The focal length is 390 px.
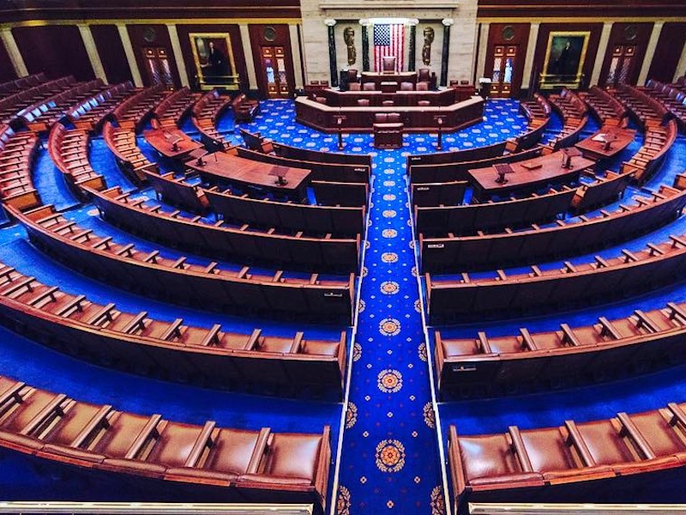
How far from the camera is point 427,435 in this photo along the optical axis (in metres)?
3.68

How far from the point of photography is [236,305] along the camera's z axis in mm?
5198

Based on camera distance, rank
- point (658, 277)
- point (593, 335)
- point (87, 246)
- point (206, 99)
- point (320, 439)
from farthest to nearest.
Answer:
point (206, 99)
point (87, 246)
point (658, 277)
point (593, 335)
point (320, 439)

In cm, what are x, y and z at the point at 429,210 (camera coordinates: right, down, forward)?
(135, -72, 591)

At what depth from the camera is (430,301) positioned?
14.7ft

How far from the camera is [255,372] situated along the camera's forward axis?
3.91 m

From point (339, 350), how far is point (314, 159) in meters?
5.93

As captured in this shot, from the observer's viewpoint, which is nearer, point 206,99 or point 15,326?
point 15,326

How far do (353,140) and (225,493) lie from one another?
33.9 ft

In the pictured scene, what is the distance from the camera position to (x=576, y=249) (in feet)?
18.6

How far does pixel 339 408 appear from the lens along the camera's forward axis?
4.03 meters

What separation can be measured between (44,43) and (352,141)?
12.9m

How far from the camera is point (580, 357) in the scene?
3.36 metres

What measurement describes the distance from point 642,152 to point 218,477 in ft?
32.5

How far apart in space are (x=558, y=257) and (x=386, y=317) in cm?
293

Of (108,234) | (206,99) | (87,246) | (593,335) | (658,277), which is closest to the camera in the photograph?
(593,335)

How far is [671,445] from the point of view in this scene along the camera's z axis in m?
2.69

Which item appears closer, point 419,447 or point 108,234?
point 419,447

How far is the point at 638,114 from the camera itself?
10544 millimetres

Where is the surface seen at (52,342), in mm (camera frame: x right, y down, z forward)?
(-3268, 976, 4915)

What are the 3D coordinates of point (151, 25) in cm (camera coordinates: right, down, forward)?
(-711, -877, 1580)

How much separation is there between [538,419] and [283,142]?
10.6 m

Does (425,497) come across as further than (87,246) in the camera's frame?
No
